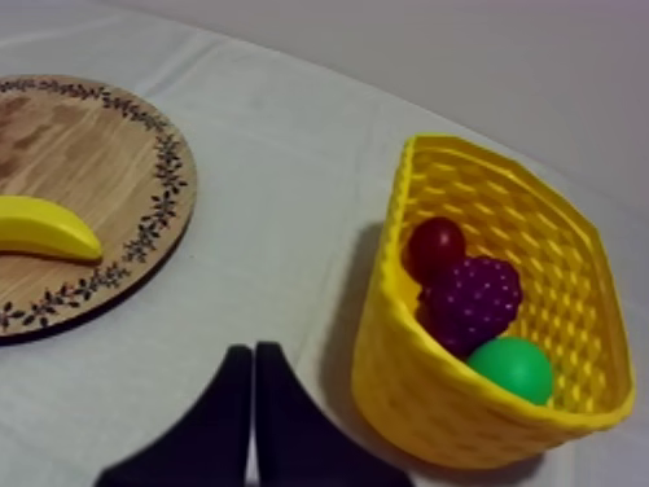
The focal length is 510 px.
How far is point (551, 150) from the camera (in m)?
0.589
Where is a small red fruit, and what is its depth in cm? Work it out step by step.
Pixel: (435, 246)
Edges: (415, 226), (446, 266)
Size in pixels = sqrt((446 - 415)^2 + (266 - 226)^2) = 51 px
Physical size: about 3.8 cm
Depth = focal length * physical size / size in pixels = 510 * 3.8 / 51 = 38.0 cm
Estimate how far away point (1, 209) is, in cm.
29.0
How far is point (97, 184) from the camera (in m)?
0.370
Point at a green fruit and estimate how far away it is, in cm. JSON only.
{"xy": [514, 365], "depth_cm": 27.2}
